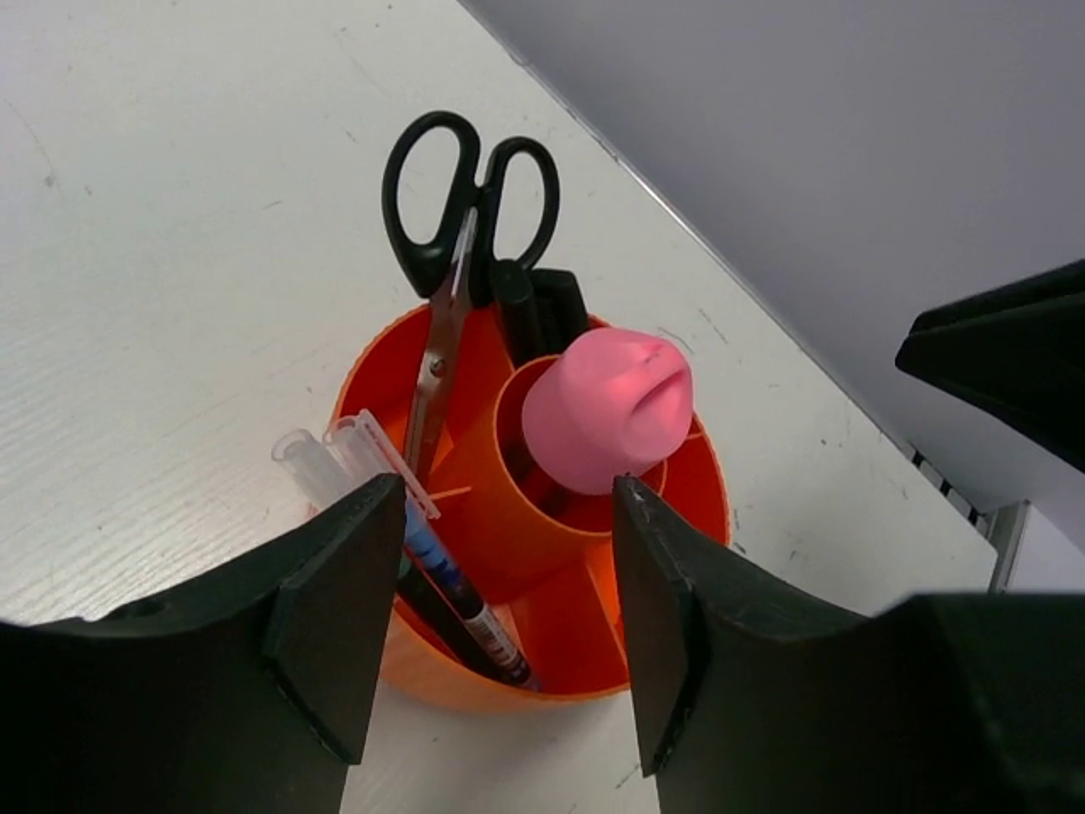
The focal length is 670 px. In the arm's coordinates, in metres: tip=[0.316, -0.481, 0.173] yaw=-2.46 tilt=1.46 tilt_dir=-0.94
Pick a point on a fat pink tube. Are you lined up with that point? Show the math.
Fat pink tube: at (607, 407)
Going straight down, the gripper lands at: (414, 579)
Error right in the image ≈ 0.026 m
Error up in the image ≈ 0.028 m
Image right, in the arm's axes = (cos(yaw), sin(yaw)) = (cos(-2.46), sin(-2.46)) = (-0.777, -0.630)
Image up, in the arm's axes = (-sin(yaw), cos(yaw)) = (0.630, -0.777)
Move = error right × image right + error up × image up = 0.026 × (-0.777, -0.630) + 0.028 × (0.630, -0.777) = (-0.003, -0.038) m
New position = tip + move = (0.316, -0.481) + (-0.003, -0.038) = (0.313, -0.519) m
Distance to move = √((-0.003)² + (-0.038)²) = 0.038 m
Lined up (within 0.02 m)? 0.038 ≥ 0.02, so no
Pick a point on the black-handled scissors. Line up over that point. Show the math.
Black-handled scissors: at (467, 187)
Going straight down, the gripper lands at: (414, 579)
Error right in the image ≈ -0.009 m, ignoring height (the point only appears right of the landing spot because of the viewpoint)
Error up in the image ≈ 0.123 m
Image right, in the arm's axes = (cos(yaw), sin(yaw)) = (cos(-2.46), sin(-2.46)) = (-0.777, -0.630)
Image up, in the arm's axes = (-sin(yaw), cos(yaw)) = (0.630, -0.777)
Move = error right × image right + error up × image up = -0.009 × (-0.777, -0.630) + 0.123 × (0.630, -0.777) = (0.084, -0.090) m
New position = tip + move = (0.316, -0.481) + (0.084, -0.090) = (0.400, -0.571) m
Distance to move = √(0.084² + (-0.090)²) = 0.123 m
Lined up already (within 0.02 m)? 0.123 ≥ 0.02, so no
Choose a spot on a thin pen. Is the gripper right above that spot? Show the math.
Thin pen: at (455, 597)
Going straight down, the gripper lands at: (414, 579)
Error right in the image ≈ 0.016 m
Error up in the image ≈ -0.001 m
Image right, in the arm's axes = (cos(yaw), sin(yaw)) = (cos(-2.46), sin(-2.46)) = (-0.777, -0.630)
Image up, in the arm's axes = (-sin(yaw), cos(yaw)) = (0.630, -0.777)
Move = error right × image right + error up × image up = 0.016 × (-0.777, -0.630) + (-0.001) × (0.630, -0.777) = (-0.013, -0.009) m
New position = tip + move = (0.316, -0.481) + (-0.013, -0.009) = (0.303, -0.490) m
Distance to move = √((-0.013)² + (-0.009)²) = 0.016 m
Lined up (within 0.02 m)? 0.016 < 0.02, so yes
